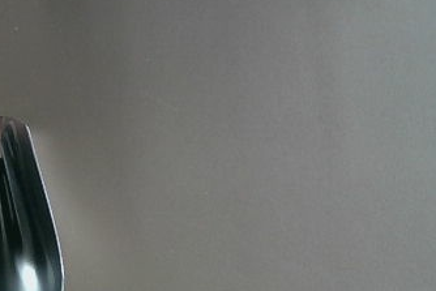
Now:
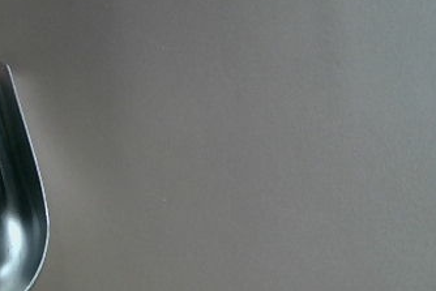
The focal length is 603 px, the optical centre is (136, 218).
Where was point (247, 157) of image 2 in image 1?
[251, 212]
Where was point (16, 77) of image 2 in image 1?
[33, 135]
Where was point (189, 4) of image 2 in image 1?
[198, 68]
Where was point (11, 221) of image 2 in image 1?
[26, 270]
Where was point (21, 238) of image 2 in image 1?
[36, 287]
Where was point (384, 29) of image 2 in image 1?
[380, 94]
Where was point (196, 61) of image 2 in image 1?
[203, 122]
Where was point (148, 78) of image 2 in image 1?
[158, 137]
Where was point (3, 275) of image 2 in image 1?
out of view
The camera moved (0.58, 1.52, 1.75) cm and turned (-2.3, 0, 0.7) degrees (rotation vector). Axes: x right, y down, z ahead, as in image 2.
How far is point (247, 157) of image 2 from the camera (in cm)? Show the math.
Match in image 1: (251, 212)
Lens distortion: small
With the camera's turn undone = (251, 212) rotated by (2.3, 0, -0.7) degrees = (251, 186)
Shift in y = 186 - 157 = 29 px
Pixels from centre = 186 - 218 = -32 px
Depth = (focal length * move down - pixels from centre * move ahead) / shift = (603 * 1.52 - (-32) * 1.75) / 29 = (916.56 - (-56)) / 29 = 972.56 / 29 = 33.5 cm
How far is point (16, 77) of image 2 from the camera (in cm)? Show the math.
Match in image 1: (33, 135)
Lens distortion: small
With the camera's turn undone = (33, 135) rotated by (2.3, 0, -0.7) degrees = (31, 111)
Shift in y = 111 - 77 = 34 px
Pixels from centre = 111 - 218 = -107 px
Depth = (focal length * move down - pixels from centre * move ahead) / shift = (603 * 1.52 - (-107) * 1.75) / 34 = (916.56 - (-187.25)) / 34 = 1103.81 / 34 = 32.5 cm
